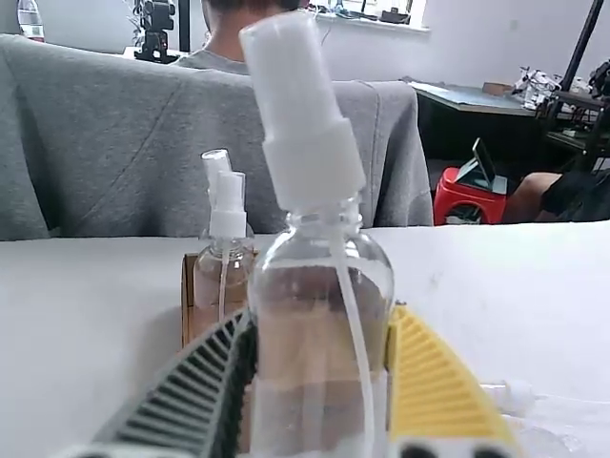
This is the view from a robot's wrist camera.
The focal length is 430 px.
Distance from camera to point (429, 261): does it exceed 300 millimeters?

yep

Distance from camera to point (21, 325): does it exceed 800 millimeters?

nope

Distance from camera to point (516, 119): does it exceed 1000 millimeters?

yep

